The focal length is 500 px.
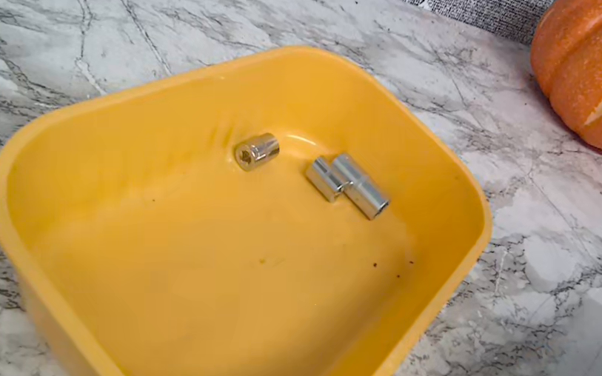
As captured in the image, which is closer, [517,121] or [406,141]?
[406,141]

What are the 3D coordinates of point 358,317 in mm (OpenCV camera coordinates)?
(32, 68, 271)

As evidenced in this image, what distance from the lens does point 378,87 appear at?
32.0cm

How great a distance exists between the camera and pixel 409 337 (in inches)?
7.70

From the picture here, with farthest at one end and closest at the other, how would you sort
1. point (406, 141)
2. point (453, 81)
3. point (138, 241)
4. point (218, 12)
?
point (453, 81)
point (218, 12)
point (406, 141)
point (138, 241)

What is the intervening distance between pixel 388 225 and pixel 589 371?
16.5 centimetres

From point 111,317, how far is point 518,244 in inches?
11.94

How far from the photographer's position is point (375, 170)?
333 millimetres

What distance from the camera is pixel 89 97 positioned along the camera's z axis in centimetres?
29.2

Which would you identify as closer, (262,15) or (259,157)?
(259,157)

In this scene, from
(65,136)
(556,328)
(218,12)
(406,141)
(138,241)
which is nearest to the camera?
(65,136)

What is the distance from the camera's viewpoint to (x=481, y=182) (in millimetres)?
414

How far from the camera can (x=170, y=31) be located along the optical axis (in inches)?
14.20

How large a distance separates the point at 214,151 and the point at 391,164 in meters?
0.11

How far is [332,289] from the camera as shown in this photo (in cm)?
27.5

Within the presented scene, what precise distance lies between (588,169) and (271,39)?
0.35m

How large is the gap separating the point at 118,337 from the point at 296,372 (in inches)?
3.29

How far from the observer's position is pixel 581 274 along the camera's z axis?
394 mm

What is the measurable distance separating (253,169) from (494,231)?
19.6 cm

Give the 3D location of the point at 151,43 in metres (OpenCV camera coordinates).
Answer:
(-0.101, -0.091, 0.344)

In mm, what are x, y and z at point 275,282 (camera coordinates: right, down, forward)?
(-13, 48, 262)

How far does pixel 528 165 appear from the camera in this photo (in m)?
0.47

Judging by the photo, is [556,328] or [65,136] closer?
[65,136]
